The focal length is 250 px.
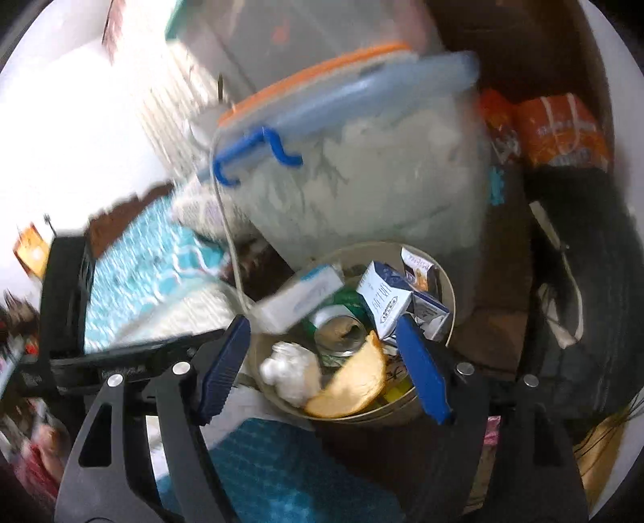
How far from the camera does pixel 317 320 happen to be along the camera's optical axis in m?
0.249

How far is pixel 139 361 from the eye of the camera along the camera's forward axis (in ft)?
0.324

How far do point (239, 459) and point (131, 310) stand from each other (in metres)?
0.839

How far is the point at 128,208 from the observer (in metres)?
1.724

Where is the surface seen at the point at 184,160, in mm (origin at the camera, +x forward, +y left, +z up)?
(1774, 1163, 845)

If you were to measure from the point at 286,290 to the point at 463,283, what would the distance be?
0.800 ft

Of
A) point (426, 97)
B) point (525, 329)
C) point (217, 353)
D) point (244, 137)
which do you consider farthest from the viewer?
point (525, 329)

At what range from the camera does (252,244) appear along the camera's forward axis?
63.9 cm

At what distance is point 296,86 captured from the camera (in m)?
0.196

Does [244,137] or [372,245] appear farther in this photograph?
[372,245]

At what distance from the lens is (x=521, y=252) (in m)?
0.392

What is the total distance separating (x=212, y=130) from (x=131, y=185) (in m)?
2.204

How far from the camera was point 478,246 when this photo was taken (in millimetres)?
287

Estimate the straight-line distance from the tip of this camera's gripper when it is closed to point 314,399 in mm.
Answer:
111

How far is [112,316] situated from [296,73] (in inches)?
45.75

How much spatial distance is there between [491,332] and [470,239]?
7.44 inches

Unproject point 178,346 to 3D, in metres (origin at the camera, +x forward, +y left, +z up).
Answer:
(0.123, 0.085, -0.052)

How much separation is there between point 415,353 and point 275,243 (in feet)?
1.298

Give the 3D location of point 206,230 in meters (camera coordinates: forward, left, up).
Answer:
(0.522, 0.261, 0.066)

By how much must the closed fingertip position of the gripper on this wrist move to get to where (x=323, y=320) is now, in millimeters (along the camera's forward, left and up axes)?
(118, -1, -25)

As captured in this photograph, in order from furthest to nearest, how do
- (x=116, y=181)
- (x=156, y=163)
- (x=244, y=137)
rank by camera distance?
1. (x=156, y=163)
2. (x=116, y=181)
3. (x=244, y=137)

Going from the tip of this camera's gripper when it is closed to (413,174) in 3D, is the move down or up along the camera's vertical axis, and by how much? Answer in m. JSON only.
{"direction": "up", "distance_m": 0.116}

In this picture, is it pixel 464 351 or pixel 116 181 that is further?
pixel 116 181

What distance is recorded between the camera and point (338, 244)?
1.141 feet

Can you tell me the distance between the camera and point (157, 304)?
1.735 feet

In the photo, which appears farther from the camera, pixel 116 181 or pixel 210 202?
pixel 116 181

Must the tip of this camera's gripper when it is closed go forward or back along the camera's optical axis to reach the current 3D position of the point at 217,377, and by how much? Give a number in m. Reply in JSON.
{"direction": "back", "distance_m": 0.055}
